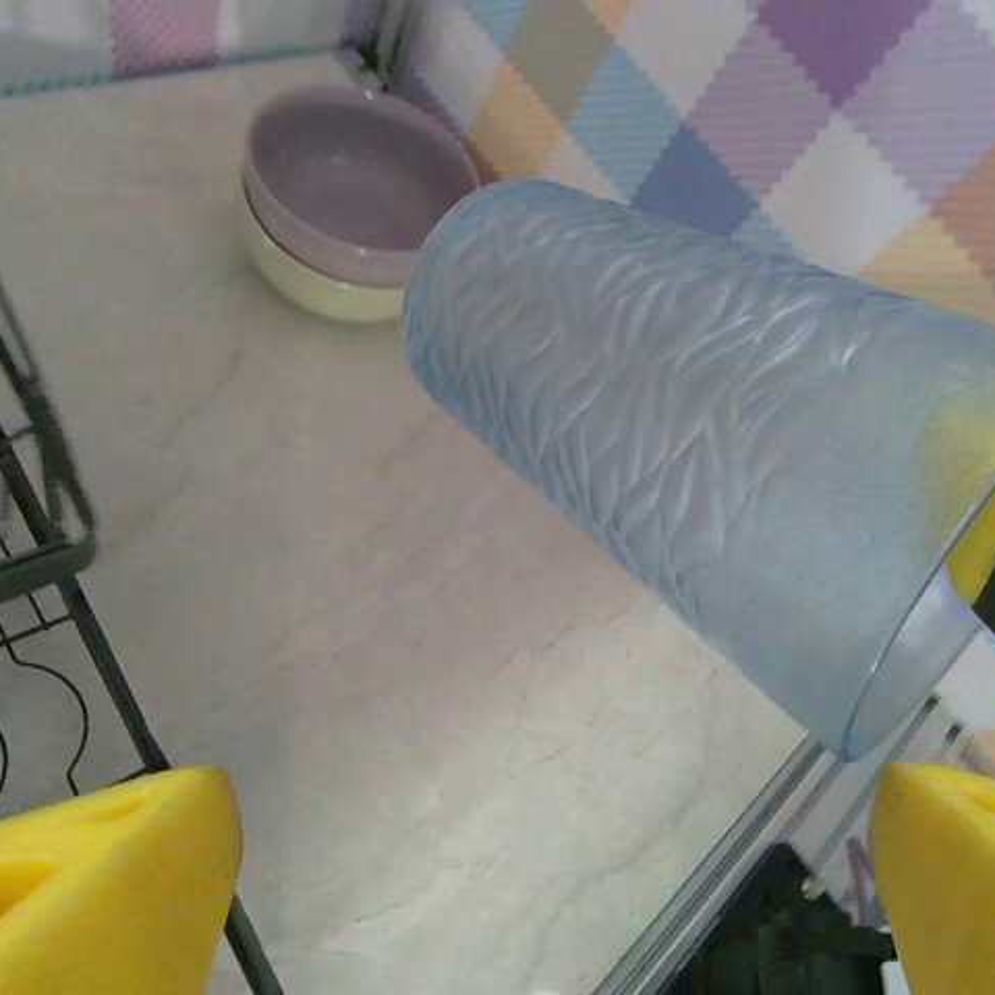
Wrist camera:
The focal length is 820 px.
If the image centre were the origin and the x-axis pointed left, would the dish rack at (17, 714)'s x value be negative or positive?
positive

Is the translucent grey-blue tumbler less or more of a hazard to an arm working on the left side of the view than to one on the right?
less

